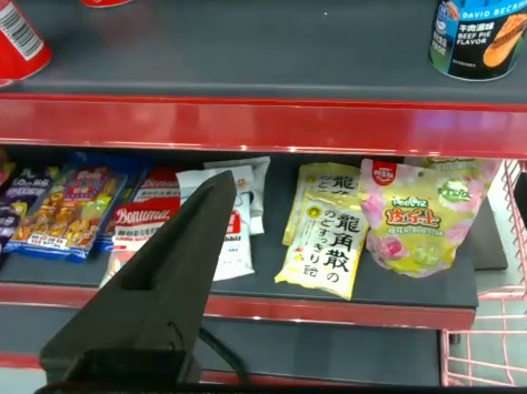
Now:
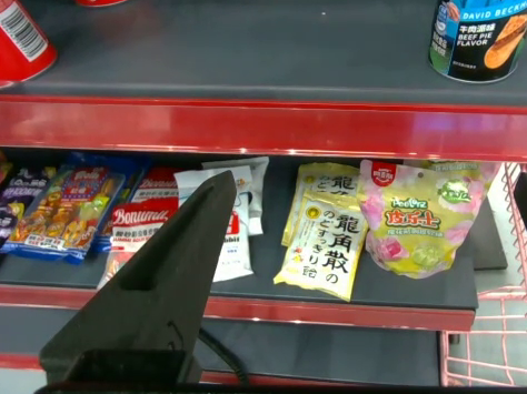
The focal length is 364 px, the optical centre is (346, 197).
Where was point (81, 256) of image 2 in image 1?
[84, 255]
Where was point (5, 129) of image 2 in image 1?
[11, 127]
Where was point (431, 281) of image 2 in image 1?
[432, 280]
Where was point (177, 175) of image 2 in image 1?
[179, 175]
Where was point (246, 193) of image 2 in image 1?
[247, 193]
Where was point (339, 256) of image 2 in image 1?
[340, 255]
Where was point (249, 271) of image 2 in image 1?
[250, 270]
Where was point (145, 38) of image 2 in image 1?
[149, 37]
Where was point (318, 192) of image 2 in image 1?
[319, 192]
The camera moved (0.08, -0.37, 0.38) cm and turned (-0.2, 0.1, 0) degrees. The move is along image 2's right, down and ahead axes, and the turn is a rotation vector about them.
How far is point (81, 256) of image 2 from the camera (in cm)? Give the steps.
Match in image 1: (84, 255)
Lens distortion: small
Corrected for the turn = (84, 255) rotated by (0.2, -0.1, 0) degrees = (83, 254)
Parallax in x = 83 - 81 = 2 px, too small to triangulate
Estimated depth ≈ 63.7 cm
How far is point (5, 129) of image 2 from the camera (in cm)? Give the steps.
Match in image 1: (11, 127)
Lens distortion: too large to triangulate
Estimated depth ≈ 28.4 cm
